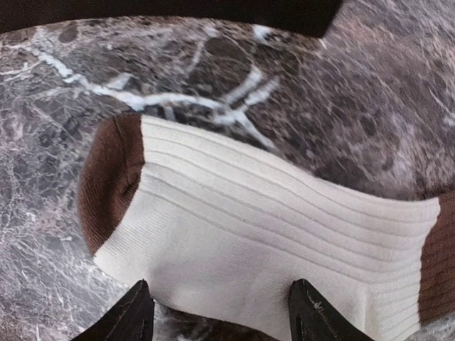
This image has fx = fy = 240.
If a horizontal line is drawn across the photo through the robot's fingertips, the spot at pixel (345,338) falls below it.
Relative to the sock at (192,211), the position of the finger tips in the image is lower.
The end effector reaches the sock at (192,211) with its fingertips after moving 0.5 inches left, 1.2 inches up and 0.7 inches forward.
